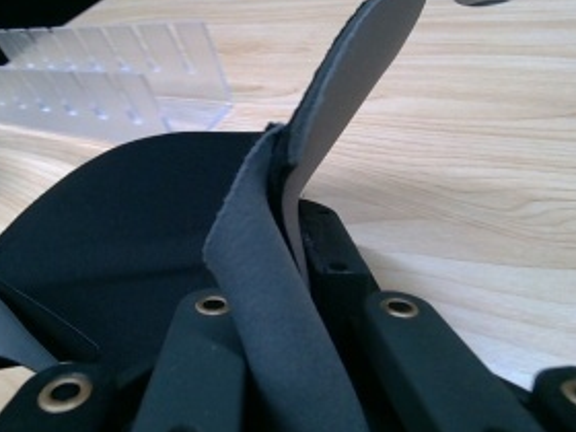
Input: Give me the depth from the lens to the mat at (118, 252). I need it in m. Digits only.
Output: 0.202
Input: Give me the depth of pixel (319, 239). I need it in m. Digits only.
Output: 0.097
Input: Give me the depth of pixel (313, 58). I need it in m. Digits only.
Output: 0.369
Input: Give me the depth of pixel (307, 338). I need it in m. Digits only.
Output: 0.067
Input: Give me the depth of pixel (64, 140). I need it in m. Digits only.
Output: 0.372
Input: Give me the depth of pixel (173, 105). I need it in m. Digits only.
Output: 0.363
